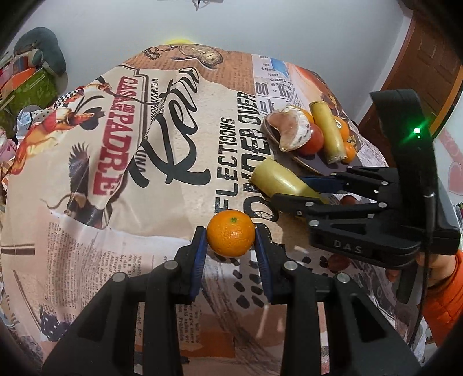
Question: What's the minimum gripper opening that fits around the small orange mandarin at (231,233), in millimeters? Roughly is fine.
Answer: approx. 31 mm

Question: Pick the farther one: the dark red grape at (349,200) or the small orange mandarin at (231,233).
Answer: the dark red grape

